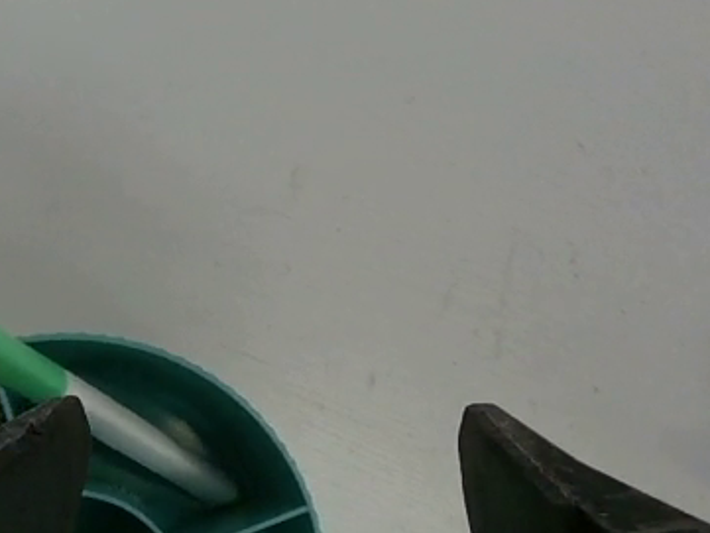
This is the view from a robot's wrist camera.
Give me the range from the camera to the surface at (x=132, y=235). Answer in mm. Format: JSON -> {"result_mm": 322}
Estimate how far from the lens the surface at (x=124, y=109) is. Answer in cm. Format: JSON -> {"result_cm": 33.4}
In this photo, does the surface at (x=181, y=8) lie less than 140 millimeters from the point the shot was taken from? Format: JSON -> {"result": false}
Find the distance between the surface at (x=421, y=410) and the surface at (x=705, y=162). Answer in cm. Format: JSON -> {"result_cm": 21.1}
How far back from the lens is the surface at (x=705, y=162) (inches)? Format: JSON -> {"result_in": 16.7}
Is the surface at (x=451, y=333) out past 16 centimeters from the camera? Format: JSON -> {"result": true}
